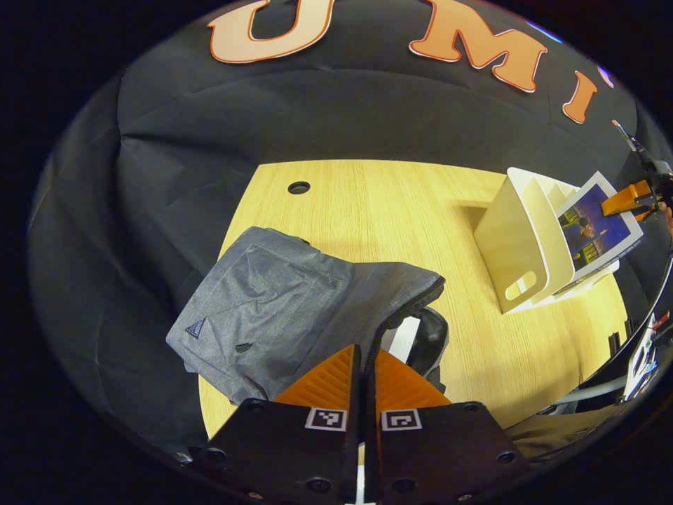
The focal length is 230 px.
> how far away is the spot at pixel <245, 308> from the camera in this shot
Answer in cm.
33.0 centimetres.
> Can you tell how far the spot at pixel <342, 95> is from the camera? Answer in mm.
426 millimetres.
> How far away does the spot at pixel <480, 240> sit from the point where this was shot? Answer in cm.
42.9 centimetres.
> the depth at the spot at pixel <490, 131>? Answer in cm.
44.6 centimetres.
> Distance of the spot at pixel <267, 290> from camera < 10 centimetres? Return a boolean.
False
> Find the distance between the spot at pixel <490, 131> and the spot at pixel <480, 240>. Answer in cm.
39.3 centimetres.
